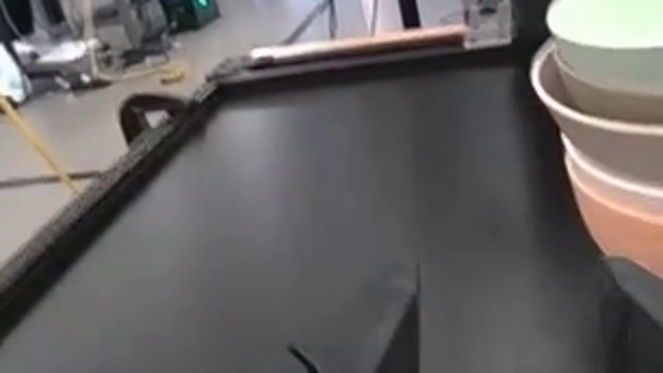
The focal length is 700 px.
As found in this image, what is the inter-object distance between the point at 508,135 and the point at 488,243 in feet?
0.518

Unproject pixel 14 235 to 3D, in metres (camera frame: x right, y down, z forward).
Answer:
(-1.182, 0.182, 2.880)

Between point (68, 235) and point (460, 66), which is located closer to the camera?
point (68, 235)

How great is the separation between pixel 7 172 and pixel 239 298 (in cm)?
338.6

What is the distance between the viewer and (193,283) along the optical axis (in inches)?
18.87

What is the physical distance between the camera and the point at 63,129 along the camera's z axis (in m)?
3.906

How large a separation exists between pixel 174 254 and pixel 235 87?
345mm

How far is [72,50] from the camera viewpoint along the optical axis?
15.195 ft

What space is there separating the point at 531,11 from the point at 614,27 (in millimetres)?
384

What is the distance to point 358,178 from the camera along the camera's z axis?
558mm

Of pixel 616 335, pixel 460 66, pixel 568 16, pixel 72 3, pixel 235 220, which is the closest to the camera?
pixel 616 335

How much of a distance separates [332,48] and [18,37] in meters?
4.427

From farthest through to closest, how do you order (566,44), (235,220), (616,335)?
(235,220) → (566,44) → (616,335)

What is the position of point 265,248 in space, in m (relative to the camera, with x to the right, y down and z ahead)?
(-0.043, 0.042, 0.497)

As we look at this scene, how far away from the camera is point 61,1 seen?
4.917 metres

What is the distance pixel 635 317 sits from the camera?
82 millimetres

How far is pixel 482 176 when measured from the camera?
1.666 ft

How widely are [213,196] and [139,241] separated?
0.072 m

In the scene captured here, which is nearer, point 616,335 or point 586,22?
point 616,335

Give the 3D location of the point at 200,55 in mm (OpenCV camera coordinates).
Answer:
(-818, -844, 4674)

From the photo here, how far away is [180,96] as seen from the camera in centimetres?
76.3

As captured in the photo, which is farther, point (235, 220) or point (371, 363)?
point (235, 220)

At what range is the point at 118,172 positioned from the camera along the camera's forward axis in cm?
64.9
